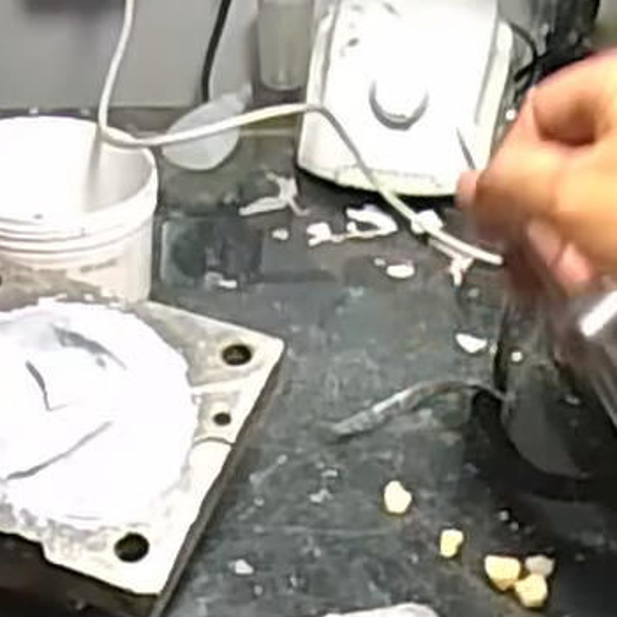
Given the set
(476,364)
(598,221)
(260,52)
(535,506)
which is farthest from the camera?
(260,52)

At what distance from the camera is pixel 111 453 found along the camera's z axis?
403 millimetres

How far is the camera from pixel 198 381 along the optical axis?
431mm

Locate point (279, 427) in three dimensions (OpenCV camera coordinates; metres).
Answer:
(-0.012, 0.047, 0.499)

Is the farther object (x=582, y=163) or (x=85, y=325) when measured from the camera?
(x=85, y=325)

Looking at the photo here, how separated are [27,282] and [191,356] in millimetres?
71

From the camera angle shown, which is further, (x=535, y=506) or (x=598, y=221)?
(x=535, y=506)

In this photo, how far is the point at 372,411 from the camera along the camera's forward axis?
510 millimetres

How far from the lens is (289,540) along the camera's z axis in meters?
0.45

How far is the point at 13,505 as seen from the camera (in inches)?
15.39

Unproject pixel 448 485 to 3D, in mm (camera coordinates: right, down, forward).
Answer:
(54, 68, 484)

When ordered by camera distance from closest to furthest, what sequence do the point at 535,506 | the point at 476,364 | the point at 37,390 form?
the point at 37,390 → the point at 535,506 → the point at 476,364

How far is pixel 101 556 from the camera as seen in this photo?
38.2cm

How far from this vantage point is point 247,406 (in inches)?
16.85

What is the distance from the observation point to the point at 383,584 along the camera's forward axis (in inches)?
17.09

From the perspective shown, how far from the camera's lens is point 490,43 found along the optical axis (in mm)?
674

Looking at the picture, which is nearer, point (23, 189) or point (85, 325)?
point (85, 325)

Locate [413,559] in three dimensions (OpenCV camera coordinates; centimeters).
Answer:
(3.8, 9.0, 44.7)

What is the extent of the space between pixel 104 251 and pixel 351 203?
169mm

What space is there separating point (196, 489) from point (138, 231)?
16.1 cm

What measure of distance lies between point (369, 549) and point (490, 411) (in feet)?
0.31

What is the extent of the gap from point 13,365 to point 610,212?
20.8 cm

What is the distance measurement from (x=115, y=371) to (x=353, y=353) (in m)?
0.15
